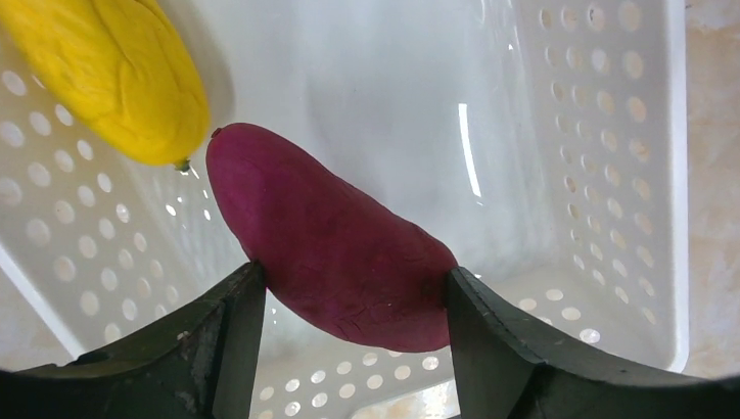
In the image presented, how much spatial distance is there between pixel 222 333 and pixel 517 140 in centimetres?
17.5

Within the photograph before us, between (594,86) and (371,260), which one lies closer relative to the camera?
(371,260)

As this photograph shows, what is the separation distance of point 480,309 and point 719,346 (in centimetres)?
28.7

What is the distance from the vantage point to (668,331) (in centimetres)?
17.1

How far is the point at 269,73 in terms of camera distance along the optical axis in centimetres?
19.4

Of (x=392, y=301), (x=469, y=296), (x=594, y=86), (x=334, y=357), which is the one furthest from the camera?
(x=334, y=357)

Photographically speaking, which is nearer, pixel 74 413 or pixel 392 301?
pixel 74 413

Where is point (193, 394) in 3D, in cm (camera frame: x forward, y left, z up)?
(8.0, 3.3, -3.4)

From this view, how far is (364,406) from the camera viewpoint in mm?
206

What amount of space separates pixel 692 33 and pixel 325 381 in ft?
0.807

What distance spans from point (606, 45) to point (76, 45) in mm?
177

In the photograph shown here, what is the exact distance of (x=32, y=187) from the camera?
0.137 metres

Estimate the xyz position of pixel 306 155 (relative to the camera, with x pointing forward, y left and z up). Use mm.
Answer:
(137, 20, 17)

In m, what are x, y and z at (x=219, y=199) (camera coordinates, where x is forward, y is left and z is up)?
(0.137, 0.047, 0.003)

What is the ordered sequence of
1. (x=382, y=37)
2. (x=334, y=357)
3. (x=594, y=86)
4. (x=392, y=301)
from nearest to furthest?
(x=392, y=301)
(x=594, y=86)
(x=382, y=37)
(x=334, y=357)

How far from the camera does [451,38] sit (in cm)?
19.9

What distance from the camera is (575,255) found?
0.224 meters

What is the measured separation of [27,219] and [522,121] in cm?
20.6

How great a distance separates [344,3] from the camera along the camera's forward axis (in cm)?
18.7

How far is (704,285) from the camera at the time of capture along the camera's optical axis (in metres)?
0.274

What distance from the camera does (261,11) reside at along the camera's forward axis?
184mm

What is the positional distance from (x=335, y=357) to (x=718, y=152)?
23.2 centimetres

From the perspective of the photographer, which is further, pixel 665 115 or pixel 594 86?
pixel 594 86
